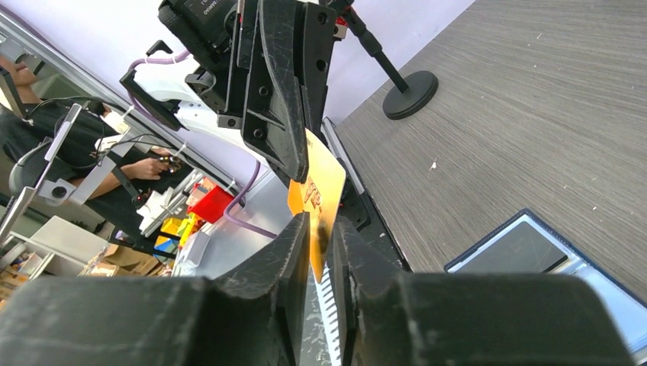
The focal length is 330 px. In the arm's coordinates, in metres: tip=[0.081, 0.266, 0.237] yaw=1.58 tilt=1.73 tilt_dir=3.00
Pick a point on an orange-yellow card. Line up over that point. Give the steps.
Orange-yellow card: pixel (313, 196)
Spot straight below the gripper: below the image
Offset right in the image ≈ -0.002 m
Offset up in the image ≈ 0.017 m
Image right, in the arm's axes = (cos(yaw), sin(yaw)) = (cos(1.58), sin(1.58)) = (-0.009, 1.000)
Image up, in the arm's axes = (-sin(yaw), cos(yaw)) = (-1.000, -0.009)
Move = offset right * image right + offset up * image up = -0.002 * (-0.009, 1.000) + 0.017 * (-1.000, -0.009) = (-0.017, -0.002) m
Goal = tip + move = (0.081, 0.266) + (-0.017, -0.002) = (0.064, 0.264) m
Distance to move = sqrt((-0.017)^2 + (-0.002)^2) = 0.017 m
Lined up before moving (within 0.02 m)? 0.017 < 0.02, so yes
